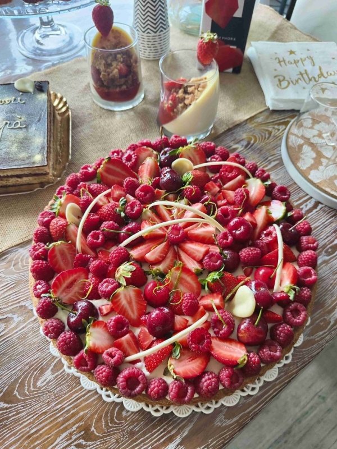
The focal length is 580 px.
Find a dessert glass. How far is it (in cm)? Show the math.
Location: (187, 95)
Edges: (185, 50), (189, 138)
Span in the image = √((189 − 185)² + (138 − 50)²) = 88 px
True span ≈ 11.4 cm
Depth = focal length × true span / span in the image = 580 × 11.4 / 88 = 75.1 cm
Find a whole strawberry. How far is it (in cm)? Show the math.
Location: (207, 47)
Edges: (204, 64), (210, 32)
Span in the image = √((210 − 204)² + (64 − 32)²) = 33 px
True span ≈ 4.1 cm
Depth = focal length × true span / span in the image = 580 × 4.1 / 33 = 72.1 cm
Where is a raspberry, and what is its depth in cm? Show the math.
Location: (131, 381)
Edges: (122, 394), (140, 370)
Span in the image = √((140 − 122)² + (394 − 370)²) = 30 px
True span ≈ 2.7 cm
Depth = focal length × true span / span in the image = 580 × 2.7 / 30 = 52.2 cm
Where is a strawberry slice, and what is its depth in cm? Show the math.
Location: (189, 363)
Edges: (172, 366), (209, 361)
Span in the image = √((209 − 172)² + (366 − 361)²) = 37 px
True span ≈ 3.4 cm
Depth = focal length × true span / span in the image = 580 × 3.4 / 37 = 53.3 cm
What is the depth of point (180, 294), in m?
0.556
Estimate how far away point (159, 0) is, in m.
0.817
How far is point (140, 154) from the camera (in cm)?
66.9
